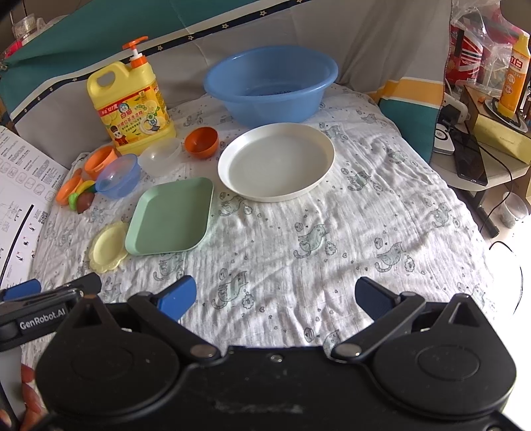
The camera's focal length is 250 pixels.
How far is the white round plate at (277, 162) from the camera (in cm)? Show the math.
Real size ~ 19.1 cm
Opposite edges: (219, 174), (334, 150)
Size in pixels = sqrt((334 - 219)**2 + (174 - 150)**2) = 117 px
Depth = focal length * real size / size in pixels = 250 * 19.1 / 117 = 40.8 cm
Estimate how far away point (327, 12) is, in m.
0.415
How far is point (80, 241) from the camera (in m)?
0.364
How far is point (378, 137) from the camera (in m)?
0.418
